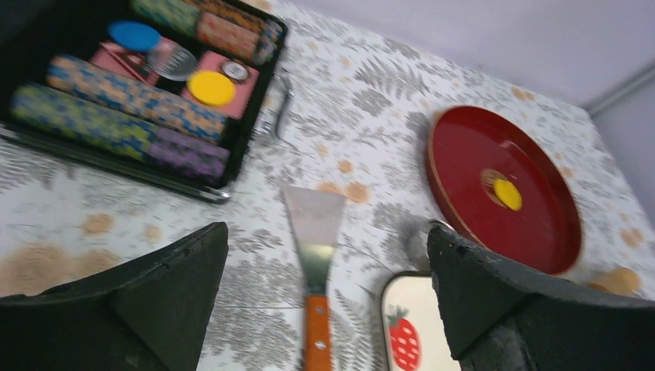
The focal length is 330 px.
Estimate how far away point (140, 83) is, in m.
0.32
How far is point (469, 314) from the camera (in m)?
0.10
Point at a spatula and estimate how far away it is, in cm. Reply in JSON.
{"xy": [314, 206], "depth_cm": 38.7}
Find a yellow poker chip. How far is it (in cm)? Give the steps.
Location: (212, 89)
Edge pixels: (188, 88), (235, 88)
Size in pixels = 235 - 188 = 47 px
Physical size ≈ 5.0 cm
Depth = focal length × physical size / size in pixels = 330 × 5.0 / 47 = 35.1 cm
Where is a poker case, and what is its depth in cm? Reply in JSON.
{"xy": [53, 27], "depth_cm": 32.5}
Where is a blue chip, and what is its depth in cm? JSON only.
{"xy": [133, 35], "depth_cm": 37.2}
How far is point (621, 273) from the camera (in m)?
0.50
